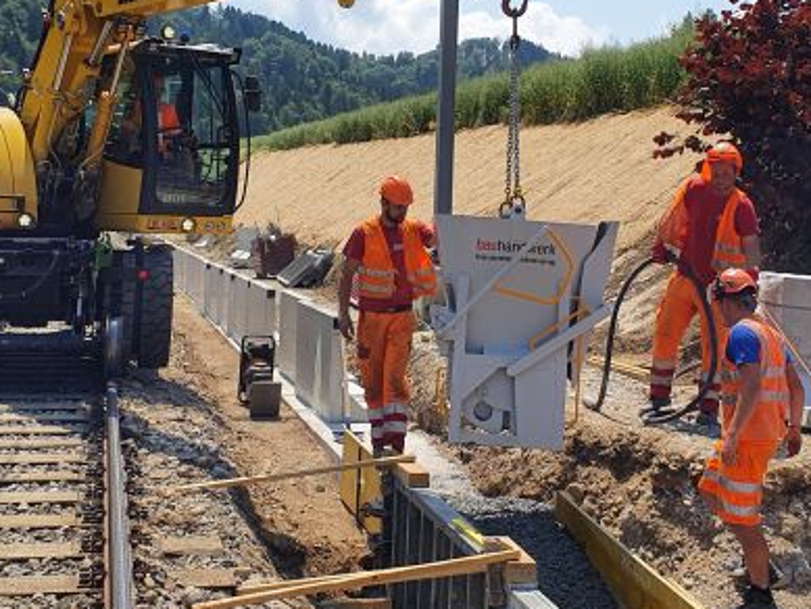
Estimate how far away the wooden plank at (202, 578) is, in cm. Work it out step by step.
Edge pixels: (173, 578), (240, 578)
Physical size ~ 35.2 cm
Apparent size = 240 - 173 = 67 px
Focal length ~ 1270 px
Depth = focal length * physical size / apparent size = 1270 * 35.2 / 67 = 667.2 cm
